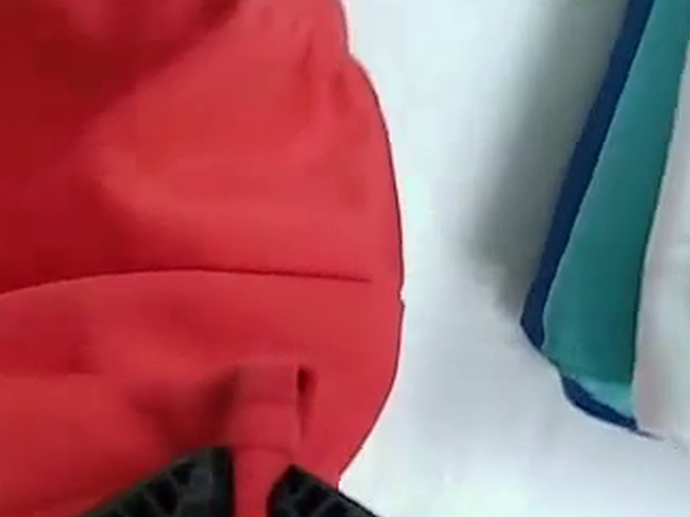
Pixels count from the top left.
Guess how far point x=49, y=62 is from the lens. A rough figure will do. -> 19 cm
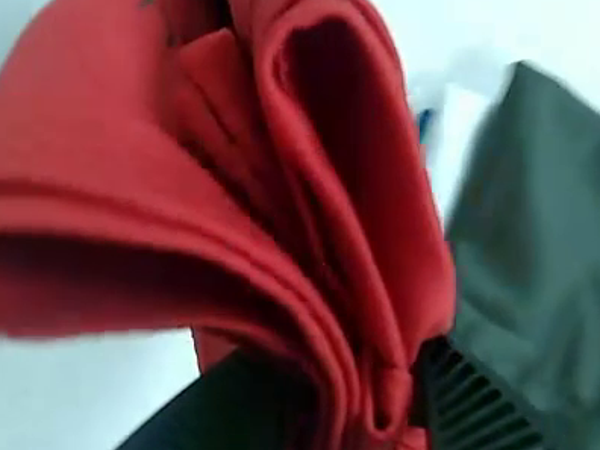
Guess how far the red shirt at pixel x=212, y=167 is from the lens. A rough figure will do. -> 11 cm
